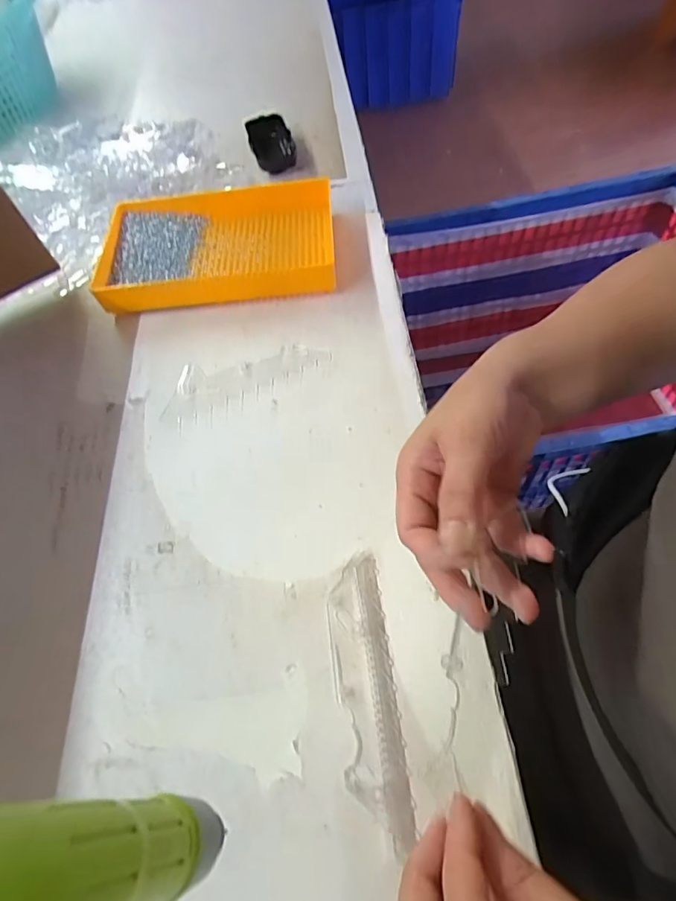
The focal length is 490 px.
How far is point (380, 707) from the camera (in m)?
0.308
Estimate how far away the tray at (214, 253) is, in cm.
52.3
